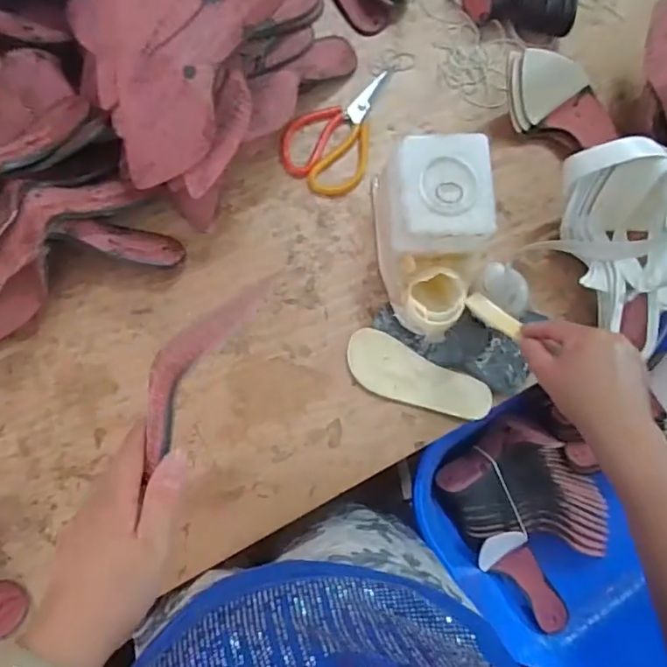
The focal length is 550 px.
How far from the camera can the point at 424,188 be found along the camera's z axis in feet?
1.879

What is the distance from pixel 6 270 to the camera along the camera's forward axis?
1.721ft

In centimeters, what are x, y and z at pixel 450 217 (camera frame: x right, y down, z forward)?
(12.2, -12.1, 57.2)

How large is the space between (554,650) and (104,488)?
81.9 cm

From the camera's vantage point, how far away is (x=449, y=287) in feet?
2.119

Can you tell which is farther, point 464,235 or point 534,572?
point 534,572

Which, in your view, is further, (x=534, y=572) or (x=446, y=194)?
(x=534, y=572)

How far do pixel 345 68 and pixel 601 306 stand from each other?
43.7 centimetres

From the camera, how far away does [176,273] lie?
0.651 meters

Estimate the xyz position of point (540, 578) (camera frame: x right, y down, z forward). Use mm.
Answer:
(336, 398, 890)

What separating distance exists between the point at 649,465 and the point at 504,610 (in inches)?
23.02

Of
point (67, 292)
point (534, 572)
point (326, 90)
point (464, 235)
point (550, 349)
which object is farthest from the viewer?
point (534, 572)

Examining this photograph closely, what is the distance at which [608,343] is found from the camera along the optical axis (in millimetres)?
438

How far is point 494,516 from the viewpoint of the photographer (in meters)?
0.876

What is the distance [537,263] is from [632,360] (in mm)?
287

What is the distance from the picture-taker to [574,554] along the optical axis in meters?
0.895

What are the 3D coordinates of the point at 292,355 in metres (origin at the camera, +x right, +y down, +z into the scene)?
(-0.049, 0.027, 0.656)

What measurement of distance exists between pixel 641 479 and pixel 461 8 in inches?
25.39

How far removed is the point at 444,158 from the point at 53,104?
421 mm

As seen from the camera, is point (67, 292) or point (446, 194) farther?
point (67, 292)

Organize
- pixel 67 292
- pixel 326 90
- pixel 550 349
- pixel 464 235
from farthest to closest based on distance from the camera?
pixel 326 90 → pixel 67 292 → pixel 464 235 → pixel 550 349

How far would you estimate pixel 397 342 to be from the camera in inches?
26.06

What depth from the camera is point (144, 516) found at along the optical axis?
1.090 feet
